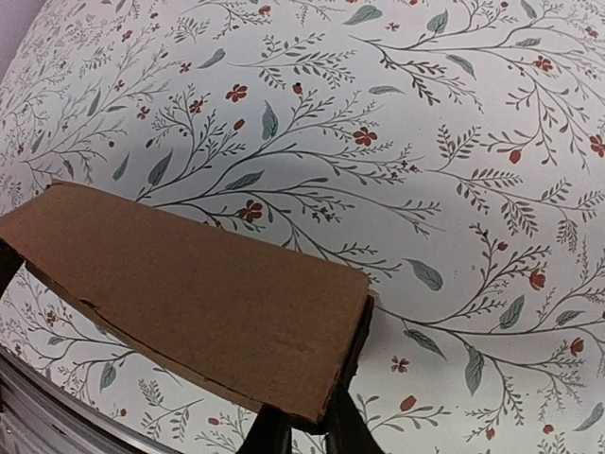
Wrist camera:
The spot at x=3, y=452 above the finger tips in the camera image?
no
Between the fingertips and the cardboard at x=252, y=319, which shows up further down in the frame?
the fingertips
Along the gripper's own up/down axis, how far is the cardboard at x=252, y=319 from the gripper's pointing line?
up 0.02 meters
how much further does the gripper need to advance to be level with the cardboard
0.01 meters
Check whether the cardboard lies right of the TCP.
no
